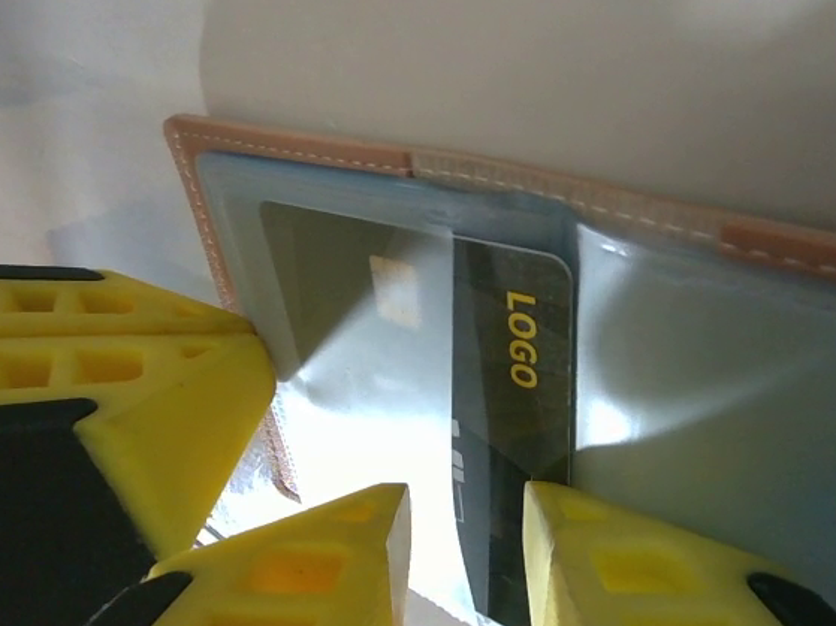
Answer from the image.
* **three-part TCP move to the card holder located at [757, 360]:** right 31 millimeters, up 38 millimeters, back 14 millimeters
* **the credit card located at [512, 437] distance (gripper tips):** 15 millimeters
